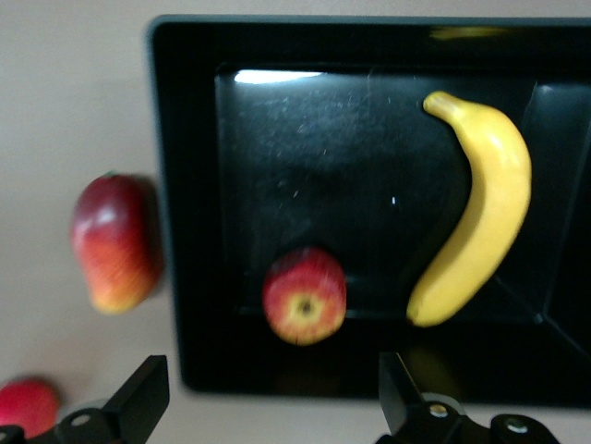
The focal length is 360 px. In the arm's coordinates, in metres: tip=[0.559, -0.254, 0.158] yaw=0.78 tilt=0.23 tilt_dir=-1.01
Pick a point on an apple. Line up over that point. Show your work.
Apple: pixel (305, 287)
Going straight down, the gripper lands at: (293, 255)
Gap right in the picture ≈ 0.011 m
Gap up in the picture ≈ -0.015 m
Picture right, in the arm's axes = (cos(yaw), sin(yaw)) = (cos(0.78), sin(0.78)) = (0.711, 0.703)
Picture up, in the arm's axes = (-sin(yaw), cos(yaw)) = (-0.703, 0.711)
Move = gap right × picture right + gap up × picture up = 0.011 × (0.711, 0.703) + (-0.015) × (-0.703, 0.711) = (0.018, -0.003) m
Target = tip + move = (0.559, -0.254) + (0.018, -0.003) = (0.577, -0.257) m
Distance to move = √(0.018² + (-0.003)²) = 0.018 m
Lined up before moving (within 0.02 m)? 0.018 < 0.02, so yes
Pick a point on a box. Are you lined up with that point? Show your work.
Box: pixel (300, 141)
Going straight down, the gripper lands at: (293, 255)
Gap right in the picture ≈ 0.006 m
Gap up in the picture ≈ 0.086 m
Picture right, in the arm's axes = (cos(yaw), sin(yaw)) = (cos(0.78), sin(0.78)) = (0.711, 0.703)
Picture up, in the arm's axes = (-sin(yaw), cos(yaw)) = (-0.703, 0.711)
Move = gap right × picture right + gap up × picture up = 0.006 × (0.711, 0.703) + 0.086 × (-0.703, 0.711) = (-0.056, 0.065) m
Target = tip + move = (0.559, -0.254) + (-0.056, 0.065) = (0.503, -0.189) m
Distance to move = √((-0.056)² + 0.065²) = 0.086 m
Lined up (within 0.02 m)? 0.086 ≥ 0.02, so no
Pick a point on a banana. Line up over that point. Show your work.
Banana: pixel (468, 258)
Going straight down, the gripper lands at: (293, 255)
Gap right in the picture ≈ 0.136 m
Gap up in the picture ≈ -0.001 m
Picture right, in the arm's axes = (cos(yaw), sin(yaw)) = (cos(0.78), sin(0.78)) = (0.711, 0.703)
Picture up, in the arm's axes = (-sin(yaw), cos(yaw)) = (-0.703, 0.711)
Move = gap right × picture right + gap up × picture up = 0.136 × (0.711, 0.703) + (-0.001) × (-0.703, 0.711) = (0.097, 0.095) m
Target = tip + move = (0.559, -0.254) + (0.097, 0.095) = (0.656, -0.159) m
Distance to move = √(0.097² + 0.095²) = 0.136 m
Lined up before moving (within 0.02 m)? 0.136 ≥ 0.02, so no
